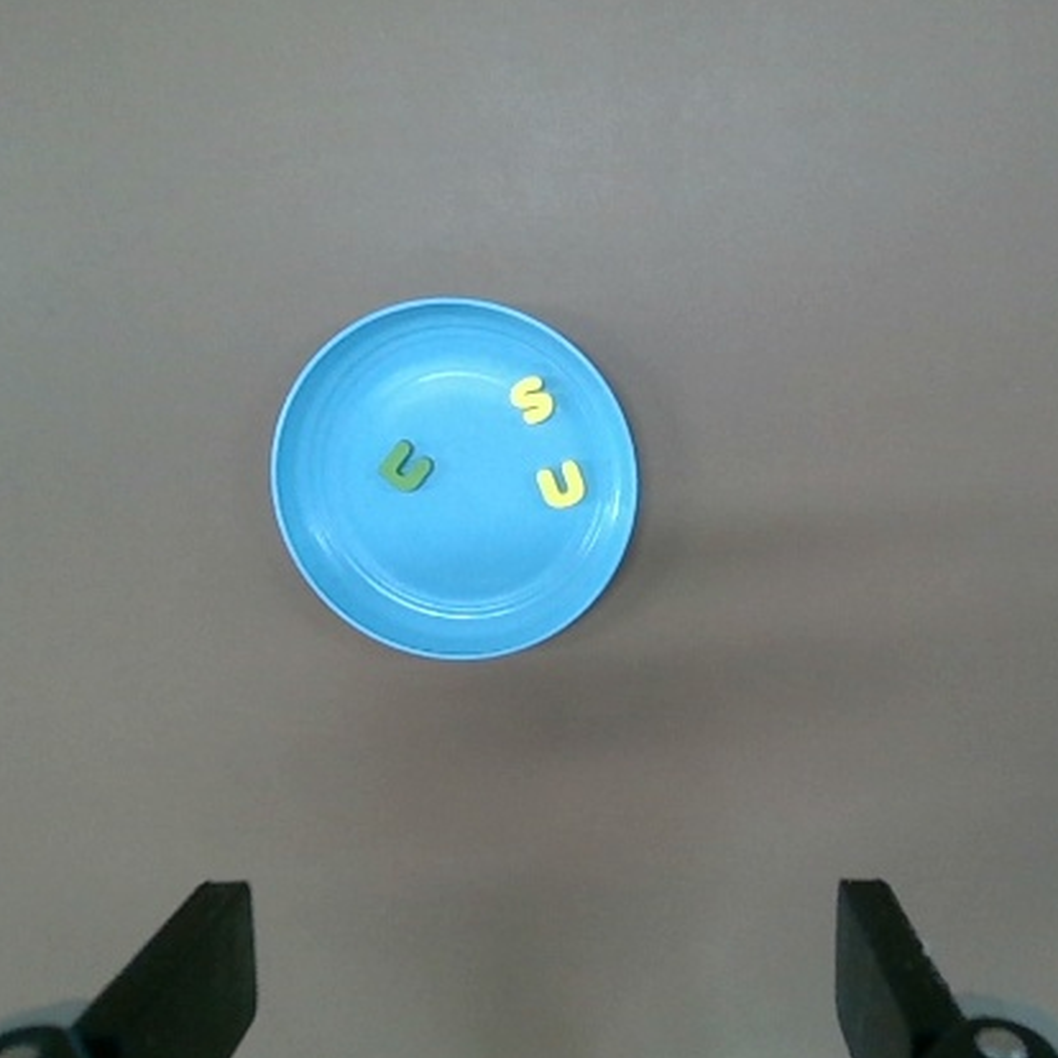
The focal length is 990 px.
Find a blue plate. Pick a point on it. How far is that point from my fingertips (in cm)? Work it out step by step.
Where the fingertips would meet: pixel (549, 901), depth ≈ 16.4 cm
Blue plate: pixel (453, 445), depth ≈ 54.7 cm
Ahead = object depth - fingertip depth = 54.7 - 16.4 = 38.3 cm
Right of the fingertips ≈ -7.6 cm
Down from the fingertips ≈ -10.7 cm
Straight-line distance = √(ahead² + right² + down²) = √(38.3² + (-7.6)² + (-10.7)²) = 40.5 cm
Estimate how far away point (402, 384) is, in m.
0.539
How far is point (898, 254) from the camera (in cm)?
52.6
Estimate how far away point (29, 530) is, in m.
0.569
